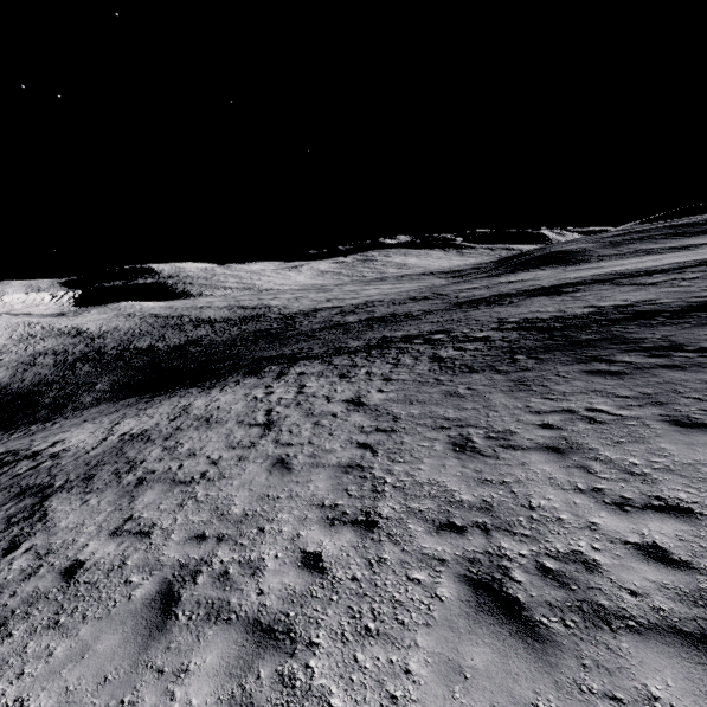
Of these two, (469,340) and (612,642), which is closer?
(612,642)

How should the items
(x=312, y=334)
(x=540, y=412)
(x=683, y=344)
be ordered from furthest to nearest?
(x=312, y=334) → (x=683, y=344) → (x=540, y=412)

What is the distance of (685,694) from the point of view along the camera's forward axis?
2.89m

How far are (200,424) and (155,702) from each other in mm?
12253

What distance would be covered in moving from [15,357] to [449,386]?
90941 millimetres

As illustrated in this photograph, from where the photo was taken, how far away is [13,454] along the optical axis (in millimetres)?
19840

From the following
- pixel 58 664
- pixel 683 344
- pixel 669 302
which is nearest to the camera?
pixel 58 664

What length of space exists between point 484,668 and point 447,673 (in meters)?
0.33

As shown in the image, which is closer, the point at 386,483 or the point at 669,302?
the point at 386,483

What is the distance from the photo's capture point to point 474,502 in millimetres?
5934

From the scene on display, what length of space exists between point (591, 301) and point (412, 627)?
2329 cm

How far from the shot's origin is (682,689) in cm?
292

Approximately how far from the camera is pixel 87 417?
109ft

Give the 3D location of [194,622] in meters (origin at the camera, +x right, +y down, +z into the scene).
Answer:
(-1.88, 3.18, 4.46)

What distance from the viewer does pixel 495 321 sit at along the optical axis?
2397 cm

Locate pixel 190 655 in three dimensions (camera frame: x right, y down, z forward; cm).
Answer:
(-173, 320, 400)

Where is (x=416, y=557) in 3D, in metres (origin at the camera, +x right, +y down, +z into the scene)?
(0.82, 2.66, 4.94)

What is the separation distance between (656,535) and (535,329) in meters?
15.5

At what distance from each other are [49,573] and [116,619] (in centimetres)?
242

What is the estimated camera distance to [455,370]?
1514 cm

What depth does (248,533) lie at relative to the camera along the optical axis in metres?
6.21

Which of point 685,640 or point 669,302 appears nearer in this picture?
point 685,640

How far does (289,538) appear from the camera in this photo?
587 centimetres
